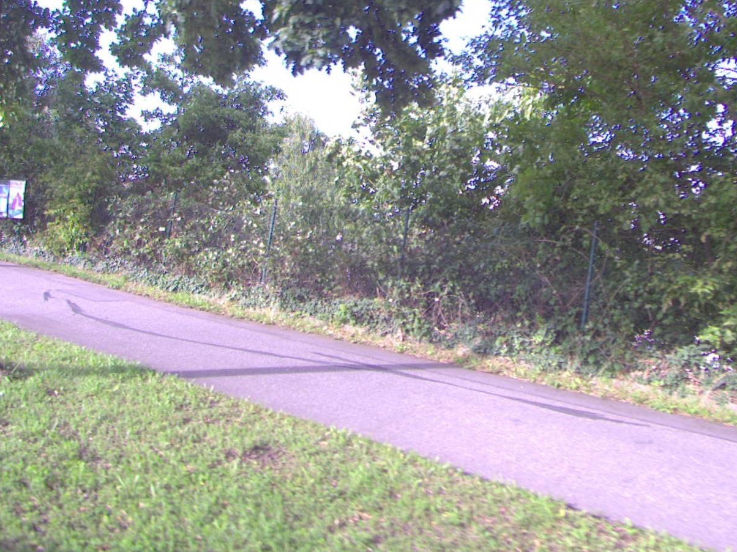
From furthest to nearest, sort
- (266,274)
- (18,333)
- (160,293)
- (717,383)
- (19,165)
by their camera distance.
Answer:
1. (19,165)
2. (160,293)
3. (266,274)
4. (18,333)
5. (717,383)

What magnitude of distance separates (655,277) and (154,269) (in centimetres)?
876

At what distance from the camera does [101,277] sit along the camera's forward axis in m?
12.3

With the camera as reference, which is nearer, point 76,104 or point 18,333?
point 18,333

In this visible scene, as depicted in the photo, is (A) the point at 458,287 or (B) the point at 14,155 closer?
(A) the point at 458,287

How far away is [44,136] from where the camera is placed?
16988mm

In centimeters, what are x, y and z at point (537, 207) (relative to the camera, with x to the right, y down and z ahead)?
(225, -87, 792)

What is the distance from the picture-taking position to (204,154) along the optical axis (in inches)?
552

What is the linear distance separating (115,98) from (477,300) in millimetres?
10582

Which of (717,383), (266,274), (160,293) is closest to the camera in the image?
(717,383)

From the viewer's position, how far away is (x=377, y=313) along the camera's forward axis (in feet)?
28.9

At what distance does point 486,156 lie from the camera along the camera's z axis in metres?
10.9

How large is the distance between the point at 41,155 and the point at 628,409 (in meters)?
15.2

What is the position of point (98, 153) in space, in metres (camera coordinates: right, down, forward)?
(-5.95, -2.62, 13.68)

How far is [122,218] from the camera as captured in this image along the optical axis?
41.6ft

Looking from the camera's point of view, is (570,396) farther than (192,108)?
No

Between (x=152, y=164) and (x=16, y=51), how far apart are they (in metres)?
6.66

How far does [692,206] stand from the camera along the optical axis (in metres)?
6.54

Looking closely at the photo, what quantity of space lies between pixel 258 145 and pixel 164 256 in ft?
11.3

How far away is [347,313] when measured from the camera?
9028 mm

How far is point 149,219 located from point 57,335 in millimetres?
5589

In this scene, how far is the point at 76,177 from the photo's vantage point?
1329cm

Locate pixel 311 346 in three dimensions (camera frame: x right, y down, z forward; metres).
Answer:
(-0.73, 0.88, 7.91)
